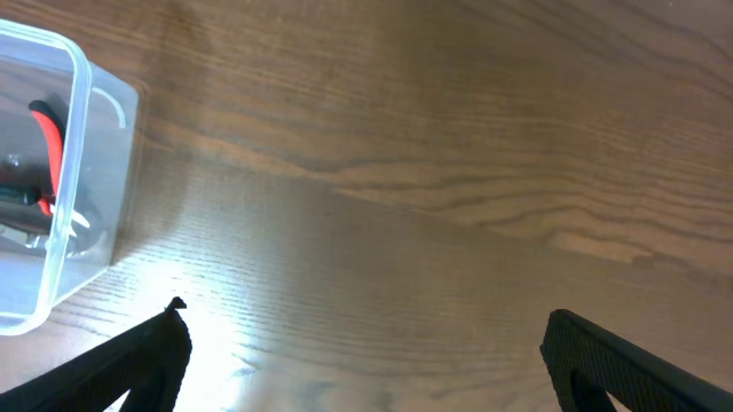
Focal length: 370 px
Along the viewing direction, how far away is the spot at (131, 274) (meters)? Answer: Maybe 0.325 meters.
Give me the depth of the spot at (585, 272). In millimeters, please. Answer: 381 millimeters from the camera.
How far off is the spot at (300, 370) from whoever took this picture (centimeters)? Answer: That's 35.2 centimeters.
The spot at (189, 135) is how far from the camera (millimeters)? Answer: Looks like 320 millimeters.
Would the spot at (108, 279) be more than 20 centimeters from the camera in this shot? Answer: yes
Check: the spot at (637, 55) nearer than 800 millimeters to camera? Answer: yes
